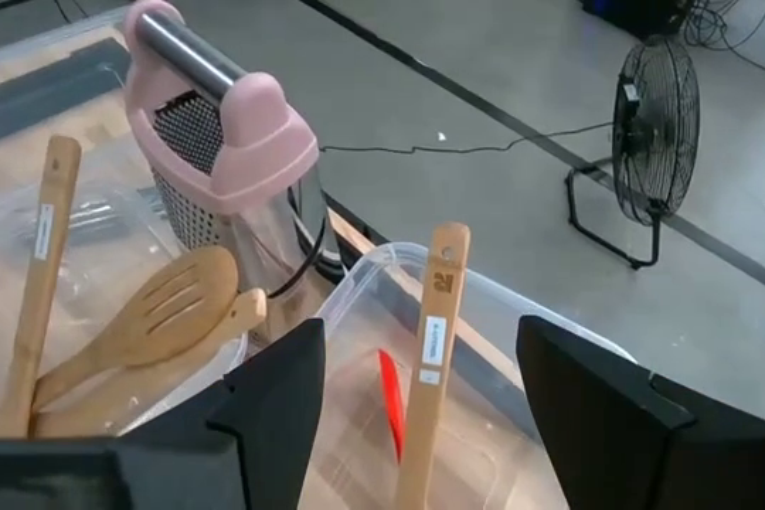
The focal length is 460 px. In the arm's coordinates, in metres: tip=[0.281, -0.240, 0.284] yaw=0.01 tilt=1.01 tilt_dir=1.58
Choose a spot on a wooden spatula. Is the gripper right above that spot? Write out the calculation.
Wooden spatula: pixel (434, 356)
Going straight down, the gripper lands: below the image
Offset right in the image ≈ 0.018 m
Offset up in the image ≈ 0.066 m
Image right, in the arm's axes = (cos(yaw), sin(yaw)) = (cos(0.01), sin(0.01)) = (1.000, 0.010)
Image up, in the arm's axes = (-sin(yaw), cos(yaw)) = (-0.010, 1.000)
Move = offset right * image right + offset up * image up = 0.018 * (1.000, 0.010) + 0.066 * (-0.010, 1.000) = (0.017, 0.066) m
Goal = tip + move = (0.281, -0.240) + (0.017, 0.066) = (0.298, -0.174) m
Distance to move = sqrt(0.017^2 + 0.066^2) = 0.068 m
Lined up (within 0.02 m)? 0.068 >= 0.02, so no
